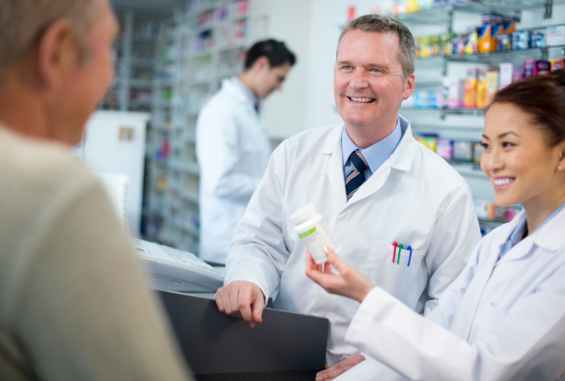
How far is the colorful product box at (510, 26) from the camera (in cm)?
268.0
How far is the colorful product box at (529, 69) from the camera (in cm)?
241.3
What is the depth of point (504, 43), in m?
2.619
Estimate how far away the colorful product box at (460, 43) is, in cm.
289.8
